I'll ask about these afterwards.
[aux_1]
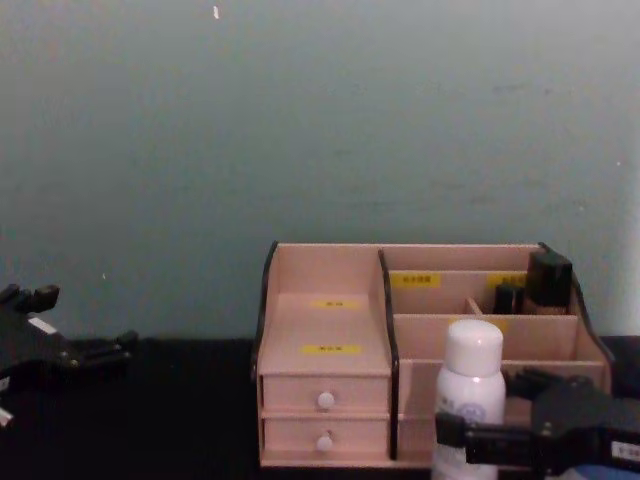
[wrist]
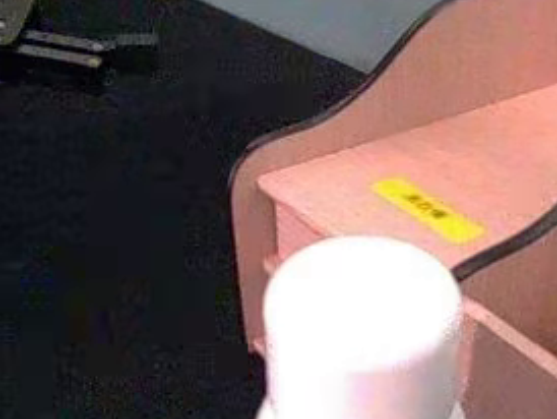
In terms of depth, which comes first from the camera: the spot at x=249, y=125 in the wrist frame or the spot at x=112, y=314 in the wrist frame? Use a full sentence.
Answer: Of the spot at x=249, y=125 in the wrist frame and the spot at x=112, y=314 in the wrist frame, nearest the camera position is the spot at x=112, y=314 in the wrist frame.
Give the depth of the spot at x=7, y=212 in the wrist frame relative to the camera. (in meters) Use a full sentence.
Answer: The spot at x=7, y=212 in the wrist frame appears at a camera distance of 0.471 meters.
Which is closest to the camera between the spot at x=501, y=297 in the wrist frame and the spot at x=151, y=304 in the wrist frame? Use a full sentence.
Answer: Of the spot at x=501, y=297 in the wrist frame and the spot at x=151, y=304 in the wrist frame, nearest the camera position is the spot at x=501, y=297 in the wrist frame.
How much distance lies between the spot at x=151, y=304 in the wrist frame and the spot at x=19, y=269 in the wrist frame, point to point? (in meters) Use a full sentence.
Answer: The distance separating the spot at x=151, y=304 in the wrist frame and the spot at x=19, y=269 in the wrist frame is roughly 0.080 meters.
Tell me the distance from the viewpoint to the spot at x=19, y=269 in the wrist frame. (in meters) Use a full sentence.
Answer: From the look of it, the spot at x=19, y=269 in the wrist frame is 0.419 meters from the camera.
